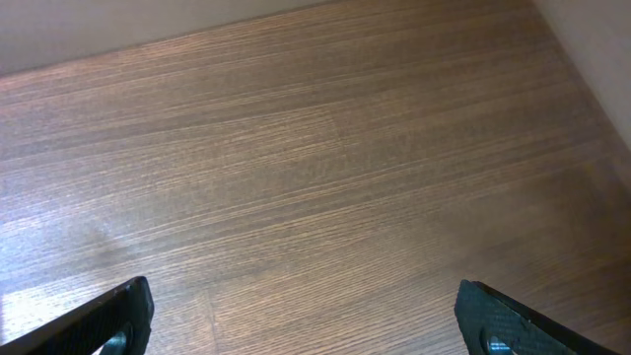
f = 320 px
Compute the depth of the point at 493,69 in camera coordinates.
39.8 cm
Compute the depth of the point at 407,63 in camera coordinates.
39.1 cm
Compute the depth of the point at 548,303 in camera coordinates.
31.3 cm
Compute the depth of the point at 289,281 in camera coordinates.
30.3 cm
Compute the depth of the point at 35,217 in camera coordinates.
30.6 cm
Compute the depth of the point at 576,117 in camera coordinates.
38.4 cm
